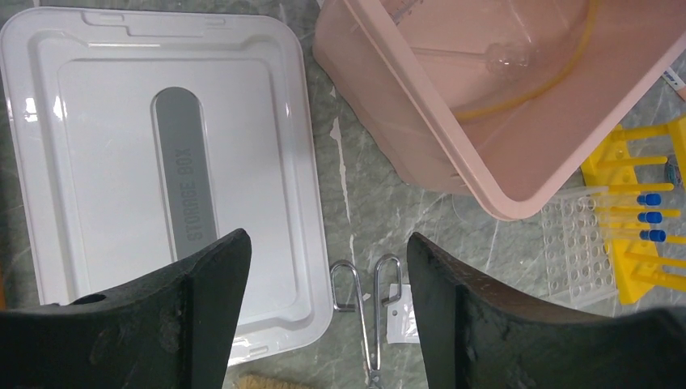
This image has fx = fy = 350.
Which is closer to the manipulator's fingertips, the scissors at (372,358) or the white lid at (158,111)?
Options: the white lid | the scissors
the white lid
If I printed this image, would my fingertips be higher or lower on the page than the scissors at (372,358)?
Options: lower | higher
higher
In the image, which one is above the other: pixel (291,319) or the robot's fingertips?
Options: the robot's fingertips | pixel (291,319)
the robot's fingertips
